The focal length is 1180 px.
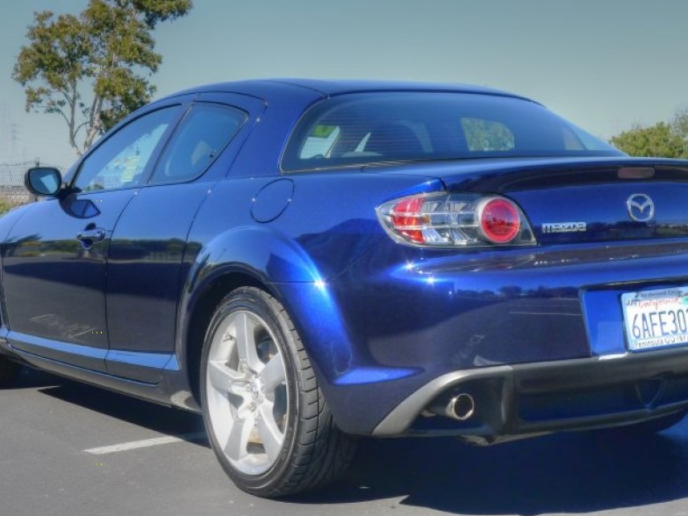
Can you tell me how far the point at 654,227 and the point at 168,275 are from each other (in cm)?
185

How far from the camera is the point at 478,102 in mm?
4879

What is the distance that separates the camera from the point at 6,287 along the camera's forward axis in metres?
6.06

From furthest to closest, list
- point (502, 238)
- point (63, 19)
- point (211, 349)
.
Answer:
1. point (63, 19)
2. point (211, 349)
3. point (502, 238)

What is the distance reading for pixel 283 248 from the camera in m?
3.96

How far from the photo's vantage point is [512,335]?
3.52 metres

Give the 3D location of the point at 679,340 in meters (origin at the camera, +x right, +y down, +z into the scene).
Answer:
(1.08, 0.26, 3.78)

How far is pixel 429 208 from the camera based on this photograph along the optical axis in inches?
143

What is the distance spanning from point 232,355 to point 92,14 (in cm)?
3947

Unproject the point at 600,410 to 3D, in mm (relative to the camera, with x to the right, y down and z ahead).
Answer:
(813, 482, 3725)

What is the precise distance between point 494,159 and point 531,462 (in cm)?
130

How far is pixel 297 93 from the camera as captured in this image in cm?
458

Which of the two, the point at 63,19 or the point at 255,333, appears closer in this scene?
the point at 255,333

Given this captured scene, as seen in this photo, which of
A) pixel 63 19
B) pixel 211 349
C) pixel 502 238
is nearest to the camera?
pixel 502 238

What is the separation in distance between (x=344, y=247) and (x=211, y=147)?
1246 millimetres

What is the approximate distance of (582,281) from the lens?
11.8 feet

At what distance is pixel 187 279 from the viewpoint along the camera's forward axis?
4.45 m

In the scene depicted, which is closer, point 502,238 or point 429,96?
point 502,238

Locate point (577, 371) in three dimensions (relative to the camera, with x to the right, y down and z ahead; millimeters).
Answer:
(708, 344, 3559)

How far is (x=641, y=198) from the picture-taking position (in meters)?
3.91

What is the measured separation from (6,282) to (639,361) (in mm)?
3575

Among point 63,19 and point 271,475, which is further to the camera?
point 63,19

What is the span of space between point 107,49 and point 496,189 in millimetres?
40306
